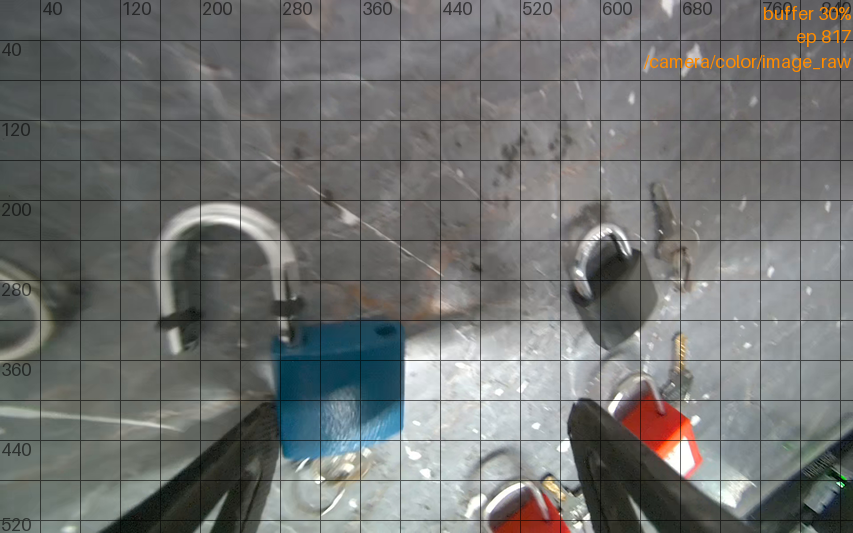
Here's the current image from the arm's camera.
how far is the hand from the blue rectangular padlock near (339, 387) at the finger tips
3.0 cm.
